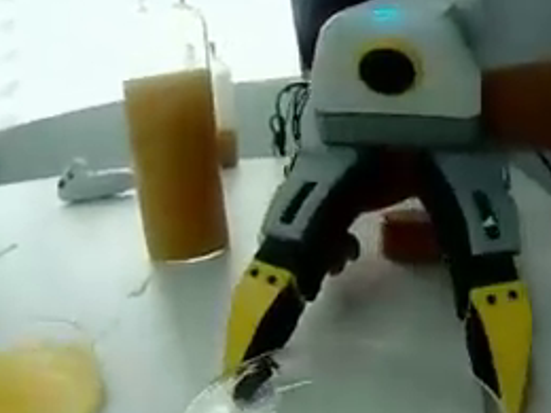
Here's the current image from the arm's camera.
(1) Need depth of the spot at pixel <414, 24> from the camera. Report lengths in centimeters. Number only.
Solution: 17.9
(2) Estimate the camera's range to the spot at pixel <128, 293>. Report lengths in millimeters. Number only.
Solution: 287
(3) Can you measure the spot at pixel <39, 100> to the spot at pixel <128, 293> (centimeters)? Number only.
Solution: 151.7
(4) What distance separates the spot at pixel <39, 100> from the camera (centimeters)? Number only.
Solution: 149.2
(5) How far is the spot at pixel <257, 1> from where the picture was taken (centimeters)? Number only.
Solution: 123.4
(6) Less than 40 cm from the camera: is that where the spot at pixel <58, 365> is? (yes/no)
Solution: yes
